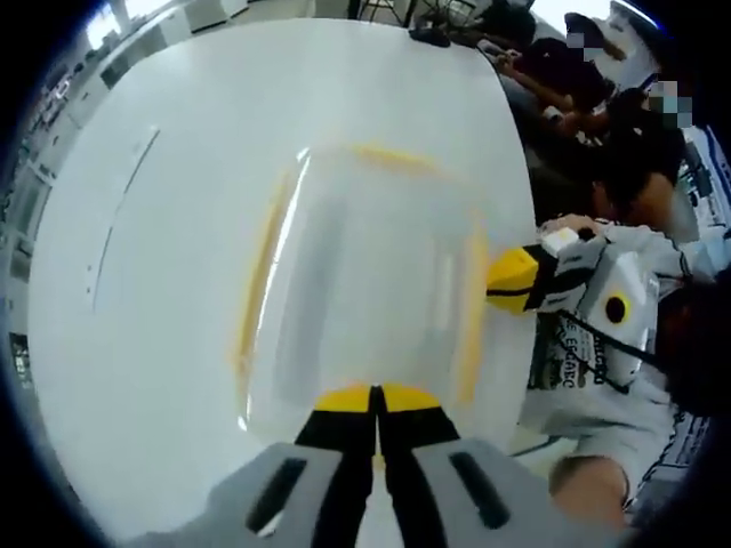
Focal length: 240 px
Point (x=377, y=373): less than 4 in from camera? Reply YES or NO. NO
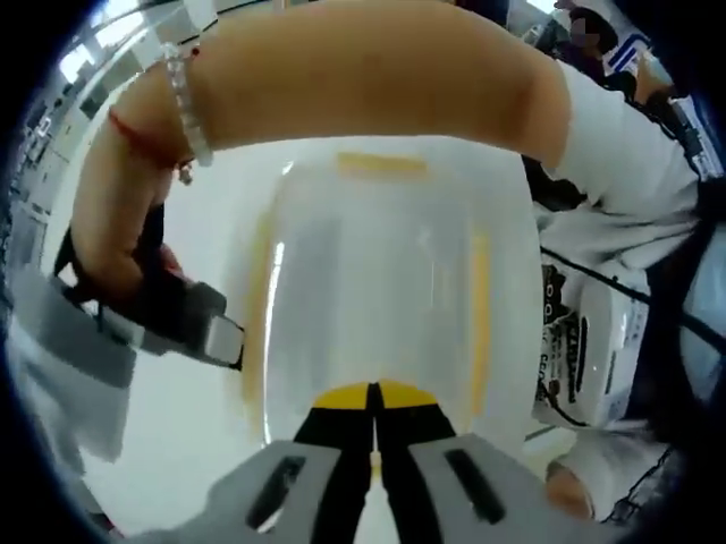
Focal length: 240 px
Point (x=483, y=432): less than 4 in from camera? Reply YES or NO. NO
